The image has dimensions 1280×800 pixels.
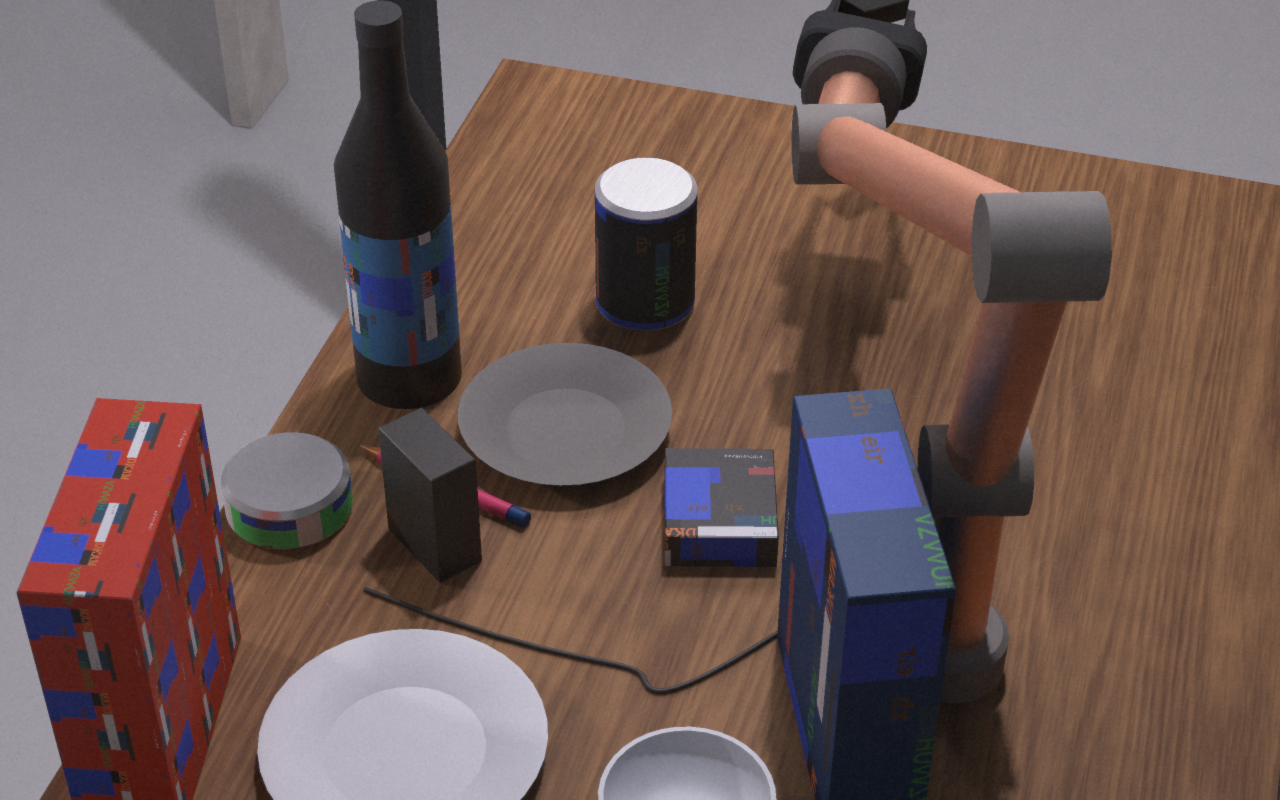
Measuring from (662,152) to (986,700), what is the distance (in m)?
0.619

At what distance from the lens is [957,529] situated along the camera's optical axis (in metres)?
1.269

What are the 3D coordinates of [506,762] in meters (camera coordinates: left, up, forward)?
(0.079, -0.215, 1.299)

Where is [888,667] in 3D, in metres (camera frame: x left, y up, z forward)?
(-0.133, -0.144, 1.175)

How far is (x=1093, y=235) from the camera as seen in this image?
1.047 m

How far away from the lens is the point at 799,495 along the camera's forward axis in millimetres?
1260

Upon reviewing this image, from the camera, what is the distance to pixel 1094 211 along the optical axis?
1.052 m

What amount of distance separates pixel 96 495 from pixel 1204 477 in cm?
75.0

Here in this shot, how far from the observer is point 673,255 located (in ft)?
5.164

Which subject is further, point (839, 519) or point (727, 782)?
point (727, 782)

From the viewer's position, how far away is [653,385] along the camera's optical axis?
5.072 ft

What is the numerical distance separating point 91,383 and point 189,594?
5.822ft

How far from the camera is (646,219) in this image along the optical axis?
1546mm

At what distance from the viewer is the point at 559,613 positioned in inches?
55.31

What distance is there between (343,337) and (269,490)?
8.05 inches

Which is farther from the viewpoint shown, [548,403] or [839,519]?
[548,403]

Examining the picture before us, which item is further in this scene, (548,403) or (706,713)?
(548,403)
